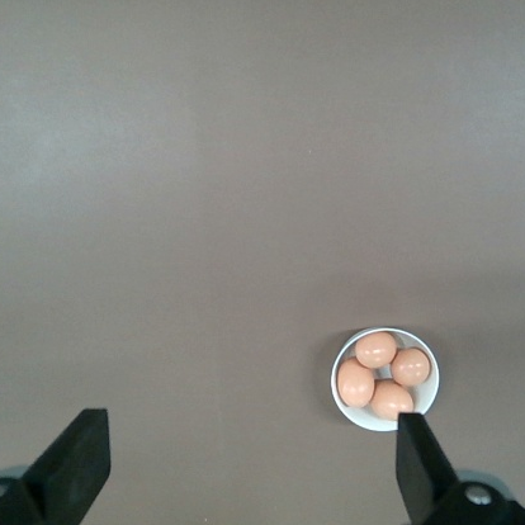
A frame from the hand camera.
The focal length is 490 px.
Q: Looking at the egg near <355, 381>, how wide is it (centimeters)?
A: The egg near <355, 381>: about 4.0 cm.
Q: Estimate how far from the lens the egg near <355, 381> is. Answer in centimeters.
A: 53.6 cm.
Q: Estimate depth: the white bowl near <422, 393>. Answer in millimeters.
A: 546 mm.
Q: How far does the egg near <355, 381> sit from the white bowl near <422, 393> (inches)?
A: That's roughly 3.1 in.
